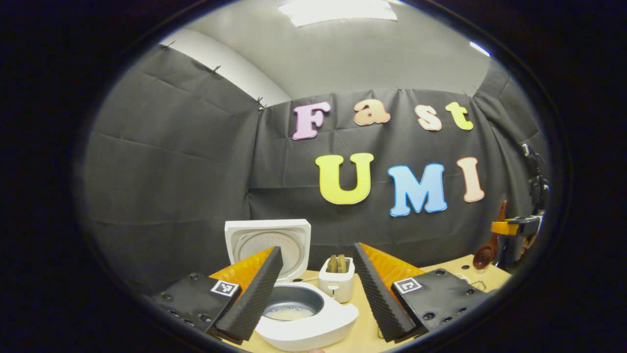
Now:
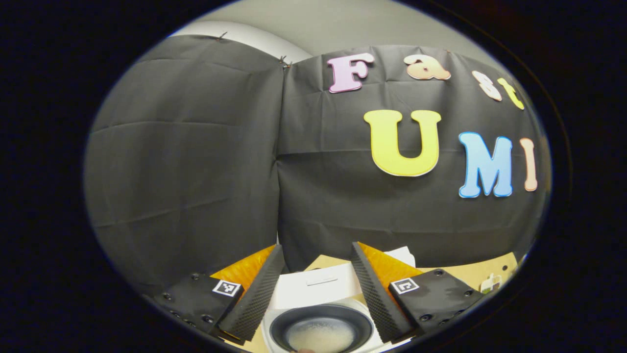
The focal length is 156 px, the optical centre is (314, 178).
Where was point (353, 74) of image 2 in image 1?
[312, 123]
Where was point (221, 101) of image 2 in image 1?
[211, 141]
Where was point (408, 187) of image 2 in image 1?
[350, 212]
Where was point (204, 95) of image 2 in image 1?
[200, 133]
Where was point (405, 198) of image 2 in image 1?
[345, 219]
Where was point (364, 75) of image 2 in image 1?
[320, 124]
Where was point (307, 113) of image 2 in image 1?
[275, 156]
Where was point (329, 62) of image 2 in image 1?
[295, 109]
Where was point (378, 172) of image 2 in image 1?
[326, 202]
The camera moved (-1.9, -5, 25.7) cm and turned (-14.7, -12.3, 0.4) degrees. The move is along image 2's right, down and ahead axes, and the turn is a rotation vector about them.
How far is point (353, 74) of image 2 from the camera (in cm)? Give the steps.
Same point in image 1: (312, 123)
Lens distortion: too large to triangulate
Depth ~ 65.6 cm
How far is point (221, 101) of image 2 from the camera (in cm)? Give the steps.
Same point in image 1: (211, 141)
Lens distortion: too large to triangulate
Depth ~ 58.1 cm
